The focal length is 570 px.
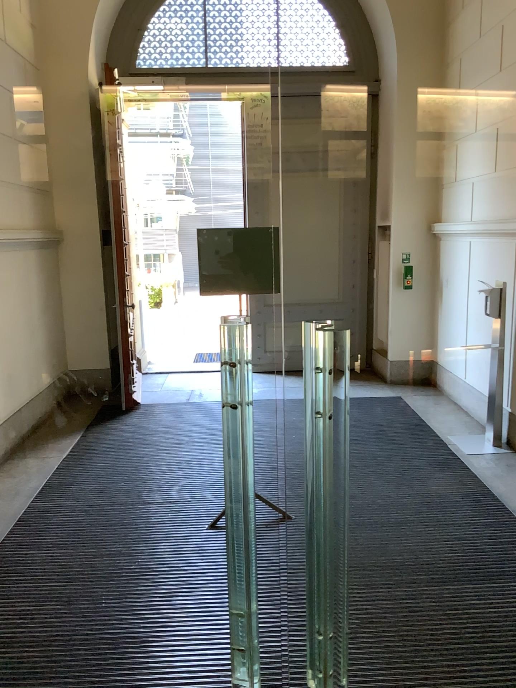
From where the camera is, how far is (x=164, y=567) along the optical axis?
121 inches

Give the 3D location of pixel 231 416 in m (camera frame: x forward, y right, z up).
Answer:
(1.63, -0.07, -0.23)

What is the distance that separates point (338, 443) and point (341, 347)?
24cm

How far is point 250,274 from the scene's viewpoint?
11.4 ft

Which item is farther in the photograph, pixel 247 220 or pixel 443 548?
pixel 443 548

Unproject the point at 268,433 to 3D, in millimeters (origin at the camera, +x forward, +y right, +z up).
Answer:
(4988, 104, -840)

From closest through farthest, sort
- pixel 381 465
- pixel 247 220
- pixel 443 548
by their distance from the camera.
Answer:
pixel 247 220 → pixel 443 548 → pixel 381 465

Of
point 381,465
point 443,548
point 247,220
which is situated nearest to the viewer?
point 247,220

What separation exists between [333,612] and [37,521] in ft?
6.41

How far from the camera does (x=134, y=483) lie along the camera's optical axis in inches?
161

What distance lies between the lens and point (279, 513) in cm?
356

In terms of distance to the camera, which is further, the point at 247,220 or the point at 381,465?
the point at 381,465

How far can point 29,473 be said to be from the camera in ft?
14.0

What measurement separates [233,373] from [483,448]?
3.54 metres

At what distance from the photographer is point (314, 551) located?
3186 mm

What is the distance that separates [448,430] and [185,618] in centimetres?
307

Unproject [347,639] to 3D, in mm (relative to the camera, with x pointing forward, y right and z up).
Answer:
(2510, 395, -1332)

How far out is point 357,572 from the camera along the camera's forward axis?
2988 mm

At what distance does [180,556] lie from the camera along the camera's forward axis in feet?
10.4

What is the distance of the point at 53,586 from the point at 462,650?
1986 mm

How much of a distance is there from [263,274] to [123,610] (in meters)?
1.97

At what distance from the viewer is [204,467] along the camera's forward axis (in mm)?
4410
